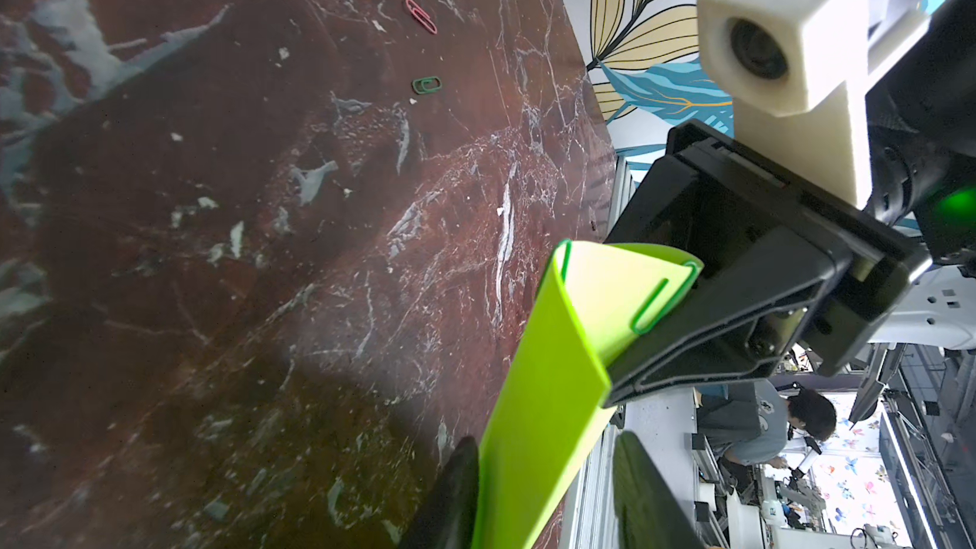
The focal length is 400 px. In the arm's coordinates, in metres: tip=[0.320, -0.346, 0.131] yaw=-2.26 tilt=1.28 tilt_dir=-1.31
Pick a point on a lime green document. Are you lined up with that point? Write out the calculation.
Lime green document: pixel (640, 283)
Going straight down, the gripper lands at: (270, 436)
Gap right in the image: about 0.010 m
Gap up in the image: about 0.038 m
Image right, in the arm's axes = (cos(yaw), sin(yaw)) = (cos(-2.26), sin(-2.26)) = (-0.636, -0.772)
Image up, in the arm's axes = (-sin(yaw), cos(yaw)) = (0.772, -0.636)
Move = gap right * image right + gap up * image up = 0.010 * (-0.636, -0.772) + 0.038 * (0.772, -0.636) = (0.023, -0.032) m
New position = tip + move = (0.320, -0.346) + (0.023, -0.032) = (0.343, -0.378) m
Length of the move = sqrt(0.023^2 + (-0.032)^2) = 0.039 m
Lined up (within 0.02 m)? 0.039 >= 0.02, so no
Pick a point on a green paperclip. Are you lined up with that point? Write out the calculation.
Green paperclip: pixel (425, 85)
Going straight down, the gripper lands at: (270, 436)
Gap right in the image: about 0.042 m
Gap up in the image: about 0.185 m
Image right, in the arm's axes = (cos(yaw), sin(yaw)) = (cos(-2.26), sin(-2.26)) = (-0.636, -0.772)
Image up, in the arm's axes = (-sin(yaw), cos(yaw)) = (0.772, -0.636)
Move = gap right * image right + gap up * image up = 0.042 * (-0.636, -0.772) + 0.185 * (0.772, -0.636) = (0.116, -0.150) m
New position = tip + move = (0.320, -0.346) + (0.116, -0.150) = (0.436, -0.496) m
Length of the move = sqrt(0.116^2 + (-0.150)^2) = 0.190 m
Lined up (within 0.02 m)? 0.190 >= 0.02, so no
